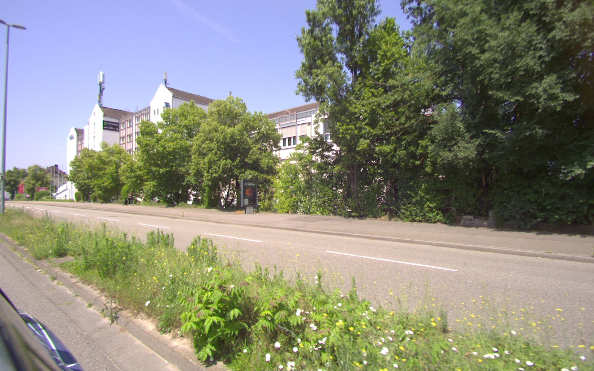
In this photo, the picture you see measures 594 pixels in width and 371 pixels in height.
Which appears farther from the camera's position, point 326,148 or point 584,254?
point 326,148

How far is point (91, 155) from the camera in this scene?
135ft

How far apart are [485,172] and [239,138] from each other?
1560 cm

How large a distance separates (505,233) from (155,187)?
2809cm

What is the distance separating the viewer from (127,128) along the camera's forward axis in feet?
201

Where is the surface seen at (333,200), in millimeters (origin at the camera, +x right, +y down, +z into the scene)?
(2433, 926, 18259)

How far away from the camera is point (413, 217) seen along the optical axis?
1515 centimetres

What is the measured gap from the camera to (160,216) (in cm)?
2171

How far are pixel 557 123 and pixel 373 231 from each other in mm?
7027

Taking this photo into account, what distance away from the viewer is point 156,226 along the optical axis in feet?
49.4

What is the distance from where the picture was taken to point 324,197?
18.7m

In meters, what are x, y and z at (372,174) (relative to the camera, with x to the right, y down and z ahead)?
(4.30, -0.52, 16.69)

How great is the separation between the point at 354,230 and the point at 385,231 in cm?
124

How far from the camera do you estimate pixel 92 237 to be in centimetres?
756

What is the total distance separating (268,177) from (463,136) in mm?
12969

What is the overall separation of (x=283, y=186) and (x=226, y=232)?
344 inches

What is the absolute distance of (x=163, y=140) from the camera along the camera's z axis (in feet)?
95.8

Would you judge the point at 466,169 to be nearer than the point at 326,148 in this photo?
Yes

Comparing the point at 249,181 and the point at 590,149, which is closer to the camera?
the point at 590,149

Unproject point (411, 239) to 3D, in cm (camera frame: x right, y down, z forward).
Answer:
(401, 180, 1036)

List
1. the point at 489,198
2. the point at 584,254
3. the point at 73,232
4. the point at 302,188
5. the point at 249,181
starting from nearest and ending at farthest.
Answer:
the point at 73,232 → the point at 584,254 → the point at 489,198 → the point at 302,188 → the point at 249,181

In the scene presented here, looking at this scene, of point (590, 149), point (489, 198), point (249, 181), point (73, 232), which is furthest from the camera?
point (249, 181)

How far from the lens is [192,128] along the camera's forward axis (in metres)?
29.6
